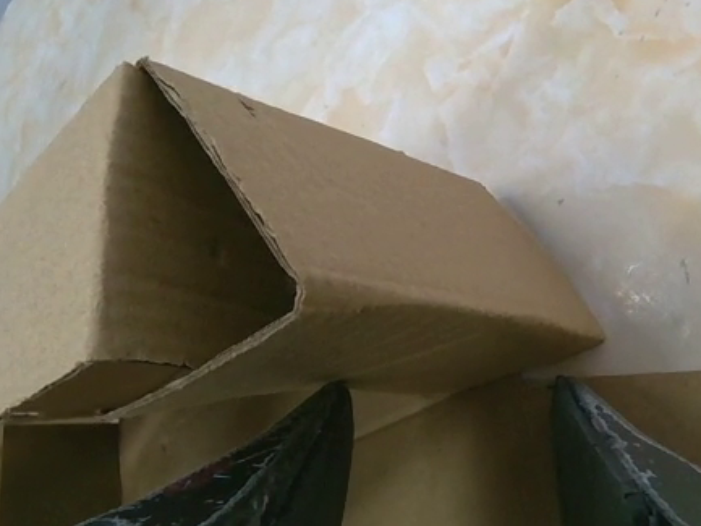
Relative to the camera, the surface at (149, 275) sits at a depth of 107 mm.
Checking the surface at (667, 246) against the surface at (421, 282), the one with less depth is the surface at (421, 282).
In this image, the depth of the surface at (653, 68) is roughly 156 mm.
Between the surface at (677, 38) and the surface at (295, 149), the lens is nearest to the surface at (295, 149).
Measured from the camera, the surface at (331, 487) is 121 mm away.
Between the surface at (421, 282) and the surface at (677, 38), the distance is 94 mm.
